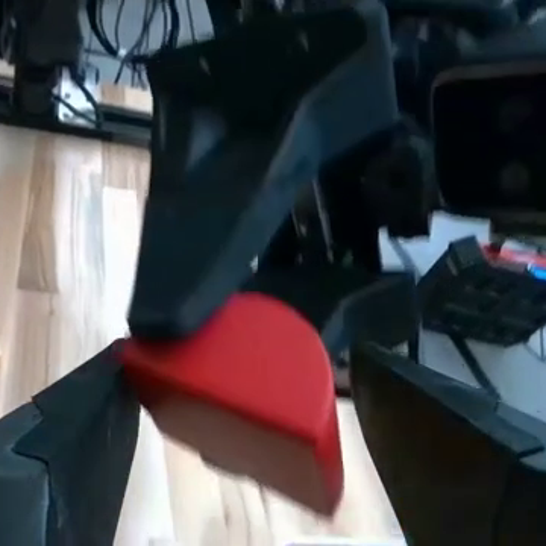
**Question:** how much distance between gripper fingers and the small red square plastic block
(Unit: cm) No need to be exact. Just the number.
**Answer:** 3

